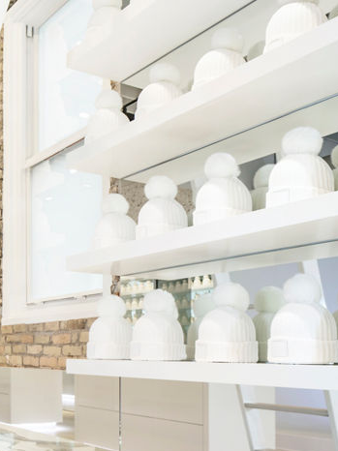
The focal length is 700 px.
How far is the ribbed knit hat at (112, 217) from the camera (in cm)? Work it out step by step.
Opposite edges: (113, 192), (113, 246)
True size ≈ 16.6 cm
Size in pixels = 246 - 192 = 54 px
Depth = focal length × true size / size in pixels = 700 × 16.6 / 54 = 215.2 cm
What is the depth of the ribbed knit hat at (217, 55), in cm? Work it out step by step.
Opposite edges: (235, 28), (193, 90)
True size ≈ 19.5 cm
Size in pixels = √((235 - 193)² + (90 - 28)²) = 75 px
Depth = focal length × true size / size in pixels = 700 × 19.5 / 75 = 182.0 cm
